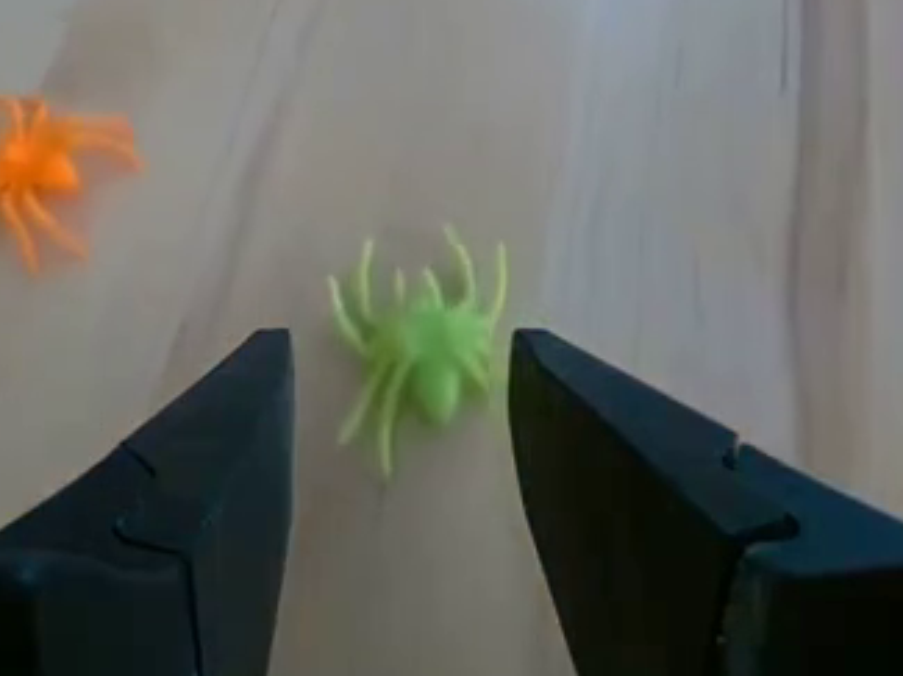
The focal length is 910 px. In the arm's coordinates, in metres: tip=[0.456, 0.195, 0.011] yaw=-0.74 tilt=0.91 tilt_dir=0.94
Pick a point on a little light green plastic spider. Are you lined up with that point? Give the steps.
Little light green plastic spider: pixel (415, 349)
Where the gripper would land if it went straight down: (422, 404)
Offset right in the picture ≈ 0.000 m
Offset up in the picture ≈ 0.008 m
Picture right, in the arm's axes = (cos(yaw), sin(yaw)) = (cos(-0.74), sin(-0.74)) = (0.738, -0.674)
Picture up, in the arm's axes = (-sin(yaw), cos(yaw)) = (0.674, 0.738)
Move = offset right · picture right + offset up · picture up = 0.000 · (0.738, -0.674) + 0.008 · (0.674, 0.738) = (0.005, 0.006) m
Target = tip + move = (0.456, 0.195) + (0.005, 0.006) = (0.461, 0.201) m
Length of the move = √(0.005² + 0.006²) = 0.008 m
Lined up (within 0.02 m)? 0.008 < 0.02, so yes
